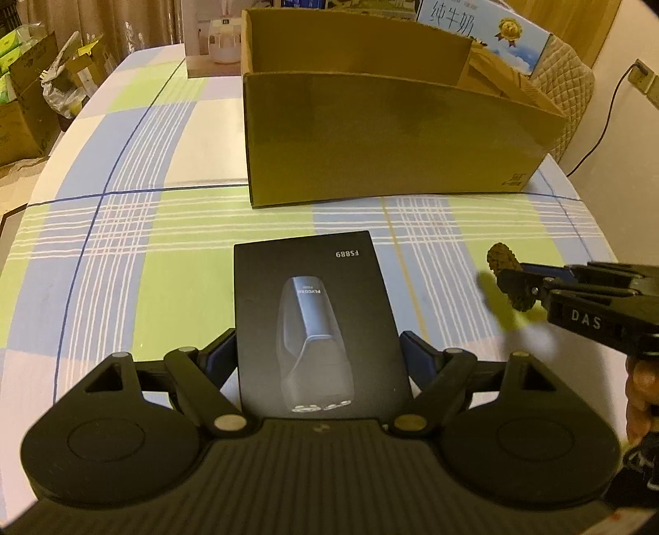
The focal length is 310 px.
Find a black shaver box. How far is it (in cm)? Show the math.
Location: (312, 312)
Edge pixels: (236, 338), (394, 324)
Size in pixels = sqrt((394 - 236)**2 + (338 - 324)**2) = 159 px
Physical size ~ 7.5 cm
Distance = focal length * physical size / size in pixels = 310 * 7.5 / 159 = 14.6 cm
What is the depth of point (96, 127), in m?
0.312
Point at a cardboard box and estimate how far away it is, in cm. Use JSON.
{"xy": [391, 136], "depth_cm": 22.4}
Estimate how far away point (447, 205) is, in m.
0.303
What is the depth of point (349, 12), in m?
0.286
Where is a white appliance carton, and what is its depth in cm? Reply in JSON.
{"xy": [212, 37], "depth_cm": 33.8}
